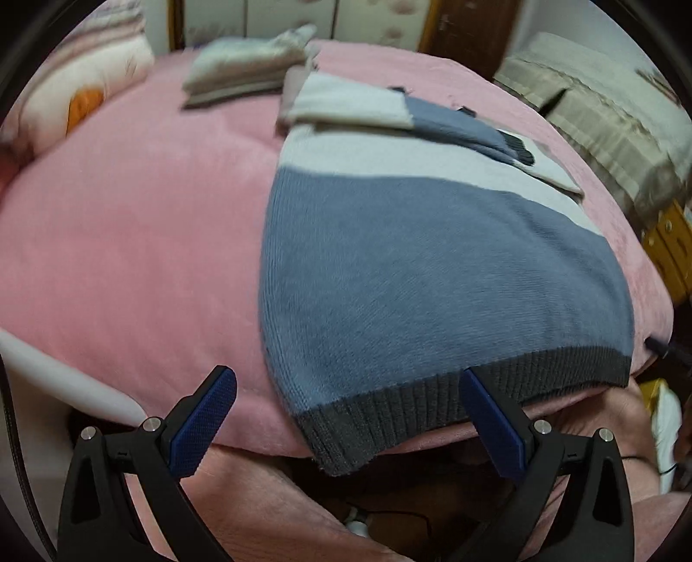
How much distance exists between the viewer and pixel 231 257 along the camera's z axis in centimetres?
17.0

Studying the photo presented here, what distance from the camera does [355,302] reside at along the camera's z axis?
0.526ft

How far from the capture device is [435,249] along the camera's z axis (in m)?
0.187

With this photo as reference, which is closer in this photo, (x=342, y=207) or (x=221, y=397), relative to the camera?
(x=221, y=397)

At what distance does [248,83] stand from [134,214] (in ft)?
1.039

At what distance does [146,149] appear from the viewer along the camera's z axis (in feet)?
0.807

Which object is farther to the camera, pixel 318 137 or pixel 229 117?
pixel 229 117

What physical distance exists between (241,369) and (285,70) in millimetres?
451

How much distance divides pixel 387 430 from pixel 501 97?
102.5cm

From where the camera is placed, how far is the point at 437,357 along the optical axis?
15.1 centimetres

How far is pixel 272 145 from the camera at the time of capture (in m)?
0.250

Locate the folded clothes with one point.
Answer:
[247,65]

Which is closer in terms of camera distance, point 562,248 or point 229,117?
point 562,248

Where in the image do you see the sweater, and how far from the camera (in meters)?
[433,268], 0.178 meters

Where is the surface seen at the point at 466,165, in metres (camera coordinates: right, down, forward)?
(0.143, -0.148, 0.262)

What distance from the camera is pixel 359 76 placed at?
1.551ft

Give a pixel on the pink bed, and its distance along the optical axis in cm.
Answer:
(130,242), 16.8 cm

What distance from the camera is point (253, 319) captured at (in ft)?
0.496

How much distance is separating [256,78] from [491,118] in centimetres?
48.1

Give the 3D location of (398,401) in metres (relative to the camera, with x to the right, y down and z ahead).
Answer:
(0.031, 0.063, 0.142)
